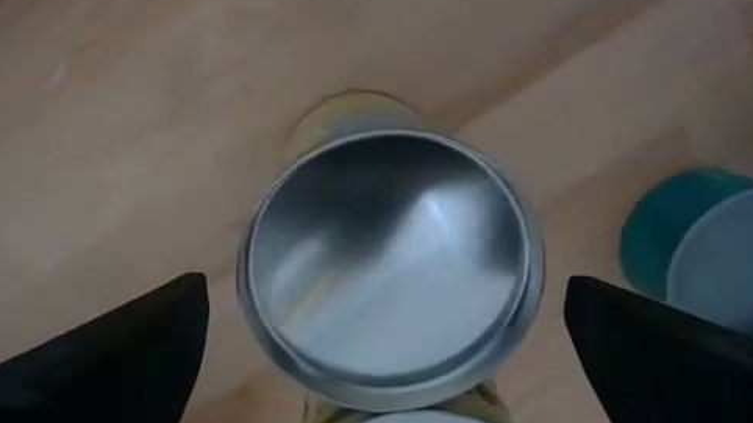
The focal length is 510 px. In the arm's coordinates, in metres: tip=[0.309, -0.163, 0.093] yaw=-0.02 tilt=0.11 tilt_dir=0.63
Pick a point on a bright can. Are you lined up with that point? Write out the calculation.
Bright can: at (389, 245)
Going straight down, the gripper lands at: (389, 282)
Gap right in the picture ≈ 0.000 m
Gap up in the picture ≈ 0.009 m
Picture right, in the arm's axes = (cos(yaw), sin(yaw)) = (cos(-0.02), sin(-0.02)) = (1.000, -0.020)
Picture up, in the arm's axes = (-sin(yaw), cos(yaw)) = (0.020, 1.000)
Move = gap right * picture right + gap up * picture up = 0.000 * (1.000, -0.020) + 0.009 * (0.020, 1.000) = (0.000, 0.009) m
Target = tip + move = (0.309, -0.163) + (0.000, 0.009) = (0.309, -0.154) m
Distance to move = sqrt(0.000^2 + 0.009^2) = 0.009 m
Lined up (within 0.02 m)? 0.009 < 0.02, so yes
